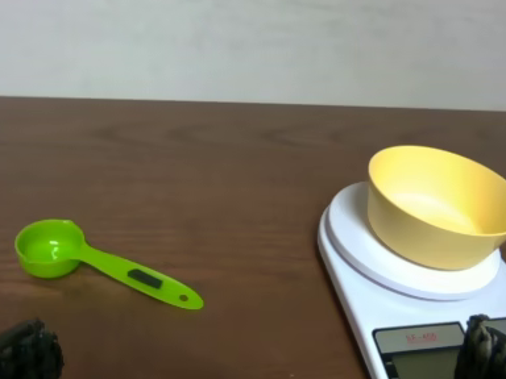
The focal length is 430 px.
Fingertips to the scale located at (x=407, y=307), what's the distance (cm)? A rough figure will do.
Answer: 23 cm
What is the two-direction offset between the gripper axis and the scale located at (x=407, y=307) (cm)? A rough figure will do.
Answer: right: 10 cm and down: 13 cm
